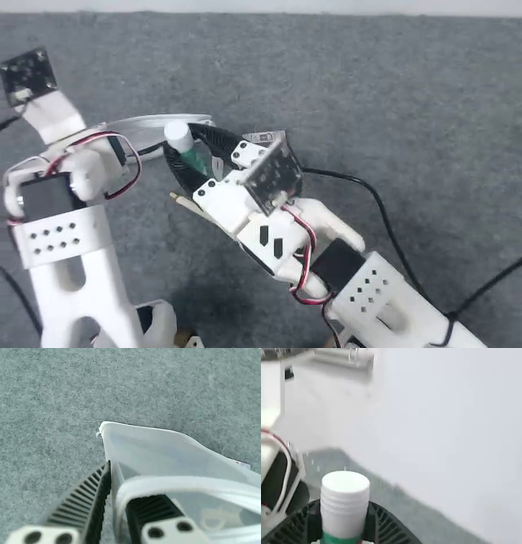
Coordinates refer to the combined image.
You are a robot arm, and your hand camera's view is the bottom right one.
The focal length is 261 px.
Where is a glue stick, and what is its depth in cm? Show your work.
Position in the image: (341, 537)
Opposite edges: (322, 531), (363, 532)
Size in pixels = √((363 − 322)² + (532 − 531)²) = 41 px
Actual size ≈ 1.8 cm
Depth = focal length × actual size / size in pixels = 261 × 1.8 / 41 = 11.5 cm
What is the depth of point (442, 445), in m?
0.53
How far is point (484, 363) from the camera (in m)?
0.43
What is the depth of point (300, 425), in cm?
90.7
